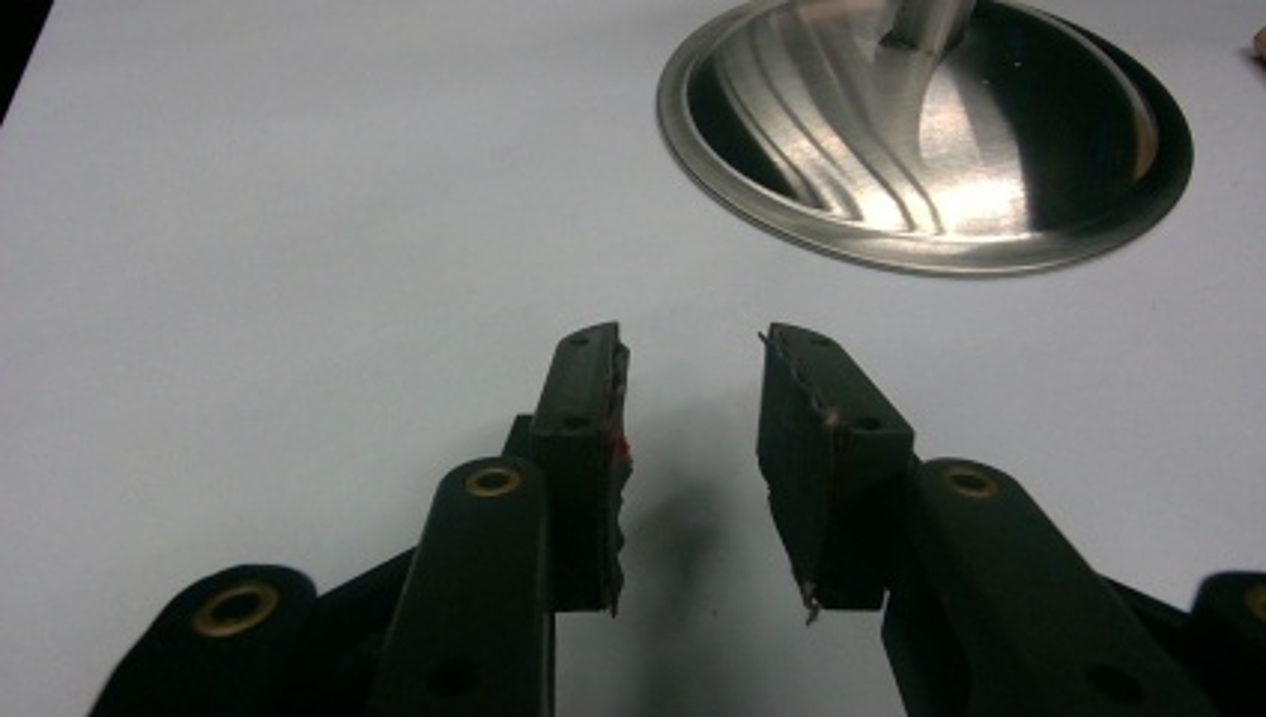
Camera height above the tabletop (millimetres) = 112
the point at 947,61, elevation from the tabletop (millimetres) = 16
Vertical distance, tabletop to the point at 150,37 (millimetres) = 0
